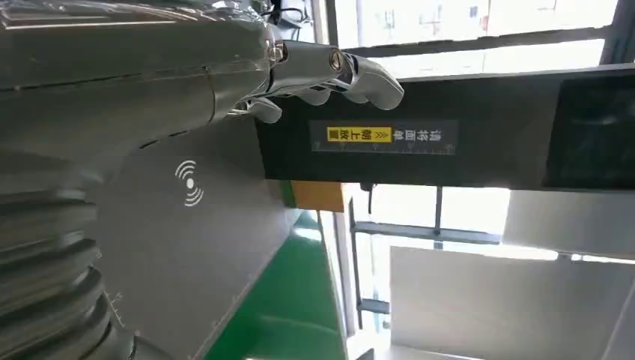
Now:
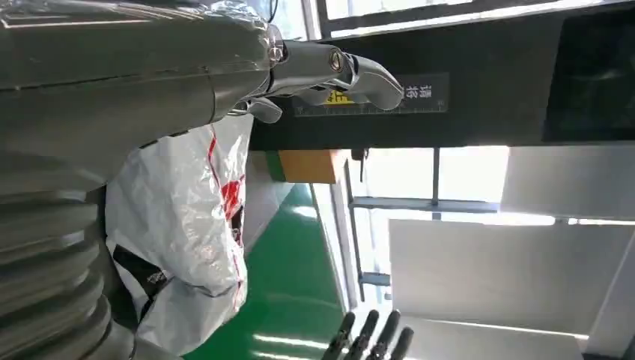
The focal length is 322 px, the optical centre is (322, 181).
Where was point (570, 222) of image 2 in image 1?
[573, 258]
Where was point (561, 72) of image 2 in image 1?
[560, 126]
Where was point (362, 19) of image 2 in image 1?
[370, 50]
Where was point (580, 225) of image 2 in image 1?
[584, 261]
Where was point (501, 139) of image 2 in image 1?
[504, 182]
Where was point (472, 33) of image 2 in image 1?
[479, 86]
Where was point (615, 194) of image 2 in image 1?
[618, 232]
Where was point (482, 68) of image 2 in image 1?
[488, 118]
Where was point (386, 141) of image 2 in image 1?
[395, 177]
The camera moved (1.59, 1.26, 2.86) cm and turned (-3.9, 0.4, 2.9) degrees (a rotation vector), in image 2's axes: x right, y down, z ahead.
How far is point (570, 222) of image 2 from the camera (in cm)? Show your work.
Match in image 1: (573, 258)
Lens distortion: small
Corrected for the turn = (573, 258) rotated by (3.9, -0.4, -2.9) degrees = (569, 222)
Parallax in x = 569 − 570 = -1 px, too small to triangulate
Estimated depth ≈ 266.8 cm
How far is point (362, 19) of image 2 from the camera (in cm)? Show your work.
Match in image 1: (370, 50)
Lens distortion: small
Corrected for the turn = (370, 50) rotated by (3.9, -0.4, -2.9) degrees = (362, 22)
Parallax in y = 22 − 19 = 3 px, too small to triangulate
Estimated depth ≈ 288.2 cm
